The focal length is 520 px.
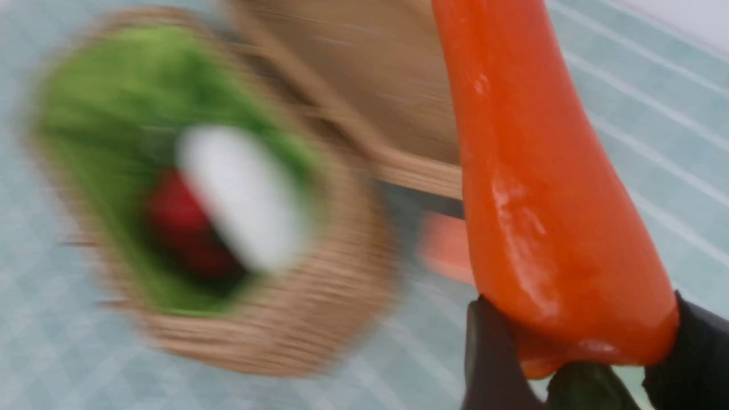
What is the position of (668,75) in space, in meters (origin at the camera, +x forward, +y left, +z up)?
(0.435, -0.246, 0.117)

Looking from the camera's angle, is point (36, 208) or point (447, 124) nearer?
point (447, 124)

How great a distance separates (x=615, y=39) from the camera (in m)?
0.46

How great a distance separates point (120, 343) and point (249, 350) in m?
0.19

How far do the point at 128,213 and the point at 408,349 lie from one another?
0.733 ft

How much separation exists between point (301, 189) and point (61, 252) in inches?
11.73

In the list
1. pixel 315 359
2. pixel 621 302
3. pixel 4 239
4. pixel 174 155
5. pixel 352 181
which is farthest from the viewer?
pixel 4 239

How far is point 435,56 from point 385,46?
0.141 ft

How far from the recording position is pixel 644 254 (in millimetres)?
90

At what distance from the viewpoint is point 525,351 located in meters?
0.10

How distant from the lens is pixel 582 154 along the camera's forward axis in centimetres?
9.4

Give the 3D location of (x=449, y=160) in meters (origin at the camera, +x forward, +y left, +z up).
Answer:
(0.361, -0.051, 0.038)

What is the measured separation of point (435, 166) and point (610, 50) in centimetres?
22.3

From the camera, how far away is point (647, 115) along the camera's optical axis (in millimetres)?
424

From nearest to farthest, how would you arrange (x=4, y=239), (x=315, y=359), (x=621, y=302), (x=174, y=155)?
(x=621, y=302), (x=315, y=359), (x=174, y=155), (x=4, y=239)

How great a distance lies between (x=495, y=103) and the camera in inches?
3.80

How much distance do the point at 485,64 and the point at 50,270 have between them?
0.50 m

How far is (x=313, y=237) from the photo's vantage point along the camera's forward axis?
297 mm

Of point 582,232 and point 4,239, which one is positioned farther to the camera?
point 4,239

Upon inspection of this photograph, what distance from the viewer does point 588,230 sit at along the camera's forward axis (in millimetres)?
89

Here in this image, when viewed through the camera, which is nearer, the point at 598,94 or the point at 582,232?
the point at 582,232

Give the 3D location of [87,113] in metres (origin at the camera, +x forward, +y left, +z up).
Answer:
(0.392, 0.217, 0.077)

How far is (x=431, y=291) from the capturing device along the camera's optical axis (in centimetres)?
39.7
